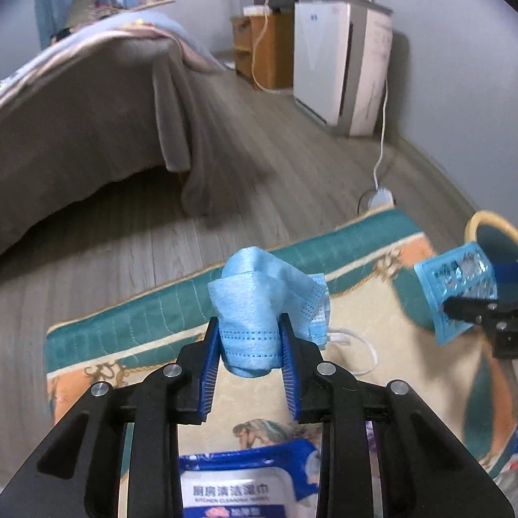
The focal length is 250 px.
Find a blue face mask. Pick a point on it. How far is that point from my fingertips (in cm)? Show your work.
Where the fingertips would meet: at (250, 327), depth ~ 13.1 cm
Blue face mask: at (258, 286), depth ~ 9.9 cm
Ahead = object depth - fingertip depth = 9.9 - 13.1 = -3.2 cm
Right of the fingertips ~ 0.3 cm
Down from the fingertips ~ -2.5 cm
Straight-line distance = sqrt(ahead**2 + right**2 + down**2) = sqrt((-3.2)**2 + 0.3**2 + (-2.5)**2) = 4.1 cm
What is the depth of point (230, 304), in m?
0.10
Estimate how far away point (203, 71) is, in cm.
45.2
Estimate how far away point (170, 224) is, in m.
0.62
